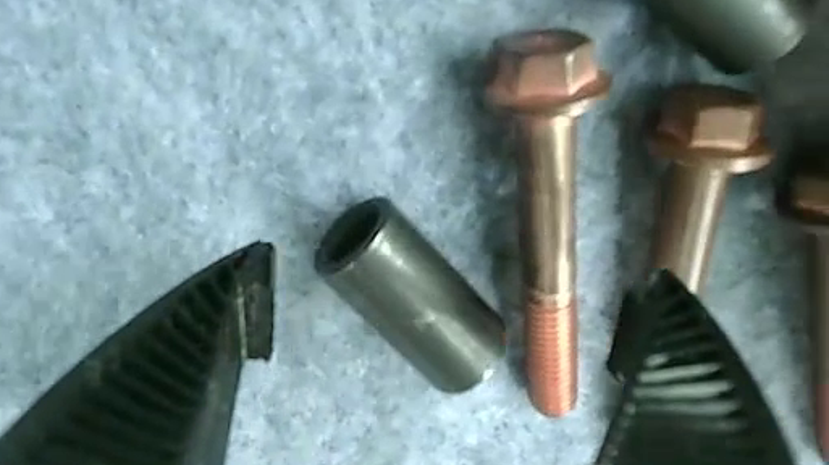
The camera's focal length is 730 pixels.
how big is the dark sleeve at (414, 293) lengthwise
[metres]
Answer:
Around 0.04 m long.
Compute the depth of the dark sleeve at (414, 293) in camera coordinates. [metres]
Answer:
Close to 0.12 m.
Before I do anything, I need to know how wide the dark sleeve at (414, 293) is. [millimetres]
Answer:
Probably around 16 mm.
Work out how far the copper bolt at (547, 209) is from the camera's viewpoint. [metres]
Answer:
Maybe 0.12 m.
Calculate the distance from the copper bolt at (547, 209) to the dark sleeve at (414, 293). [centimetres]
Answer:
3 cm
